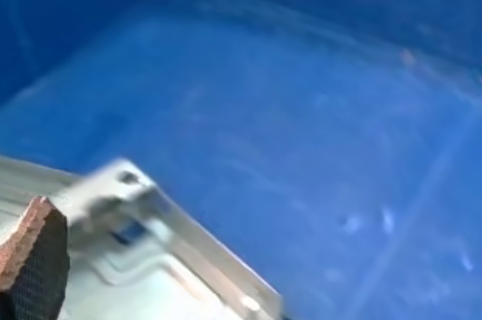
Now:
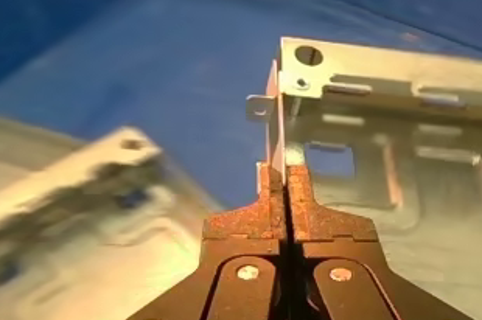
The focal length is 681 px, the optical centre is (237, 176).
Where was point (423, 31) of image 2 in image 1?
[421, 52]
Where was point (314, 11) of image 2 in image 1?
[310, 33]
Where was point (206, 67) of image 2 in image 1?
[200, 94]
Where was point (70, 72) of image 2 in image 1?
[60, 102]
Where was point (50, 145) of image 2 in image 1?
[41, 180]
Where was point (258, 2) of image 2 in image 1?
[252, 25]
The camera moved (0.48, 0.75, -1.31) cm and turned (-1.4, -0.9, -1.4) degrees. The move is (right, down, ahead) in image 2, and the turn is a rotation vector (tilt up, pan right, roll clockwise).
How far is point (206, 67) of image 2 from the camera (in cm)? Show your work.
Same point in image 1: (200, 94)
Lens distortion: small
Corrected for the turn = (200, 94) rotated by (1.4, 0.9, 1.4) degrees = (213, 76)
Parallax in y = 76 - 67 = 9 px, too small to triangulate
Depth: about 42.9 cm
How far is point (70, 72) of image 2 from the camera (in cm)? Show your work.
Same point in image 1: (60, 102)
Lens distortion: small
Corrected for the turn = (60, 102) rotated by (1.4, 0.9, 1.4) degrees = (73, 81)
Parallax in y = 81 - 72 = 9 px, too small to triangulate
Depth: about 42.6 cm
